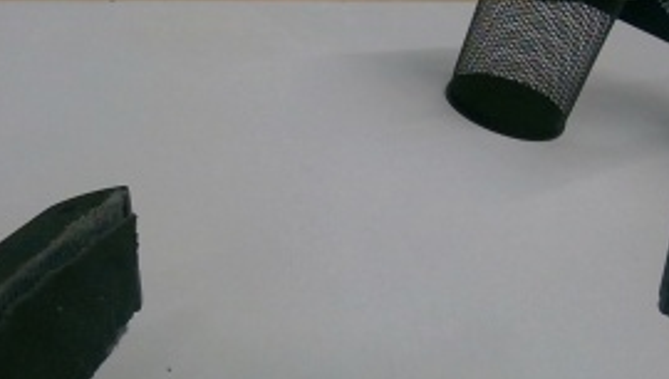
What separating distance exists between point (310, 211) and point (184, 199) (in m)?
0.054

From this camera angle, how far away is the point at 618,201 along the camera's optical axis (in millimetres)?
301

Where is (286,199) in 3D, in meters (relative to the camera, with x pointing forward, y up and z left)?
(0.243, -0.004, 0.021)

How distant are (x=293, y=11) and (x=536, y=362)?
0.336 meters

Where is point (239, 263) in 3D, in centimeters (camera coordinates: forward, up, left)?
(20.6, -2.8, 3.6)

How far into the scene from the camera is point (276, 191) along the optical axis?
24.5 centimetres

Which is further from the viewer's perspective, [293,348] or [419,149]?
[419,149]

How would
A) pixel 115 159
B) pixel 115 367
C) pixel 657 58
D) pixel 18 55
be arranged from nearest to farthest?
1. pixel 115 367
2. pixel 115 159
3. pixel 18 55
4. pixel 657 58

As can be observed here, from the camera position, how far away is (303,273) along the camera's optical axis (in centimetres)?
20.8

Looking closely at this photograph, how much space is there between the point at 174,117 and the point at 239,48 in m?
0.102

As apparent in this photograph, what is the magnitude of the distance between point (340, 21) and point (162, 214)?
0.278 meters

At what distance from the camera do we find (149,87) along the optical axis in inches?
11.68

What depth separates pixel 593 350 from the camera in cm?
20.6

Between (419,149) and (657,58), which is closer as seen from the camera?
(419,149)

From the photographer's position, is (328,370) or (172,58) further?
(172,58)

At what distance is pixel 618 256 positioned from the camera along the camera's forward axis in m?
0.259

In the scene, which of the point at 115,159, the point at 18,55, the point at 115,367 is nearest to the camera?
the point at 115,367

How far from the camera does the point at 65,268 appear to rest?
0.070 m

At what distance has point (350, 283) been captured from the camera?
209 mm

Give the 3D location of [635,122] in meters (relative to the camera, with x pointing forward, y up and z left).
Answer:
(0.401, 0.051, -0.231)

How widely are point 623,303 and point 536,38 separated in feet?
0.506

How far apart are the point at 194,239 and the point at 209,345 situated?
50 mm

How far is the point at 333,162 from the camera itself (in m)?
0.274
